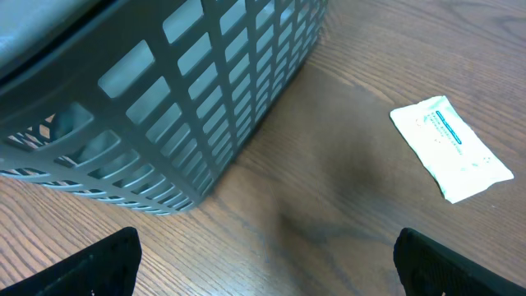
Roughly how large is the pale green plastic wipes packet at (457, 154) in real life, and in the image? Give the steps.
Physical span ≈ 12.9 cm
Endpoints: (421, 102), (482, 190)
Span in the image = √((482 - 421)² + (190 - 102)²) = 107 px
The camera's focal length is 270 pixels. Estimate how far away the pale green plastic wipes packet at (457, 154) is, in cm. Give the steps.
Depth = focal length × physical span / span in the image = 270 × 12.9 / 107 = 32.6 cm
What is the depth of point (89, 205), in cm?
32.5
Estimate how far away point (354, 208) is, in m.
0.311
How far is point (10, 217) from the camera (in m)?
0.325
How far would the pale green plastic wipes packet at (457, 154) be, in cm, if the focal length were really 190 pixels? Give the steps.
Depth = focal length × physical span / span in the image = 190 × 12.9 / 107 = 22.9 cm
